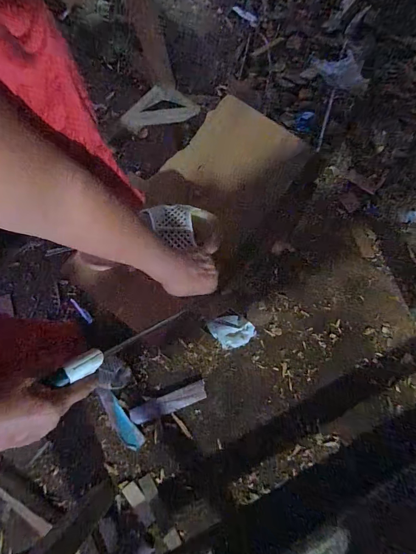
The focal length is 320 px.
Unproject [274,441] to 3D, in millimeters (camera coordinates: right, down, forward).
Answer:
(188, 467, 907)

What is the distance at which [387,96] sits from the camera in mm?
1222

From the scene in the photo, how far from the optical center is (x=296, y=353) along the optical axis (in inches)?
38.45

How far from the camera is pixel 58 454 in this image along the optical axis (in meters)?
0.964

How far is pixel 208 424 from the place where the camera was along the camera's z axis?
3.076 feet

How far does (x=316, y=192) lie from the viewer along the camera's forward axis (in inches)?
44.90

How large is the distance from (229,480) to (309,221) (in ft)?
2.749

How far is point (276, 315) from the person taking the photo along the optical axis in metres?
1.001

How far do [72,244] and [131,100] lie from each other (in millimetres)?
522

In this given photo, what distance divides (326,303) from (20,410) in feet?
2.931

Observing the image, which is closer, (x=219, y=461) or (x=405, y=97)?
(x=219, y=461)

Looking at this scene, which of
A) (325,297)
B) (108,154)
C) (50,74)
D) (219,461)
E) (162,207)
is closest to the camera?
(50,74)

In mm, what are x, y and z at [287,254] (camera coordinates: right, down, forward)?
(259, -74, 1042)

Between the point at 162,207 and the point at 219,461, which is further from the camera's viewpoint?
the point at 219,461

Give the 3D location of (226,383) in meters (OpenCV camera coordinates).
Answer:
(0.057, 0.322, 0.963)

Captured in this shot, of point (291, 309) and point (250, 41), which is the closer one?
point (291, 309)

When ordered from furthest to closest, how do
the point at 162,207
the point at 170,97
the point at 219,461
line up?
the point at 219,461, the point at 170,97, the point at 162,207

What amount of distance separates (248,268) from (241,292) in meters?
0.083

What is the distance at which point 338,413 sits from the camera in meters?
0.927

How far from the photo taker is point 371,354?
3.166ft

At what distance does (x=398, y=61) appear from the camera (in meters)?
1.261

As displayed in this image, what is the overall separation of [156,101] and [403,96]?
3.474 feet

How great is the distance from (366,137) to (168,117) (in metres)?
0.872
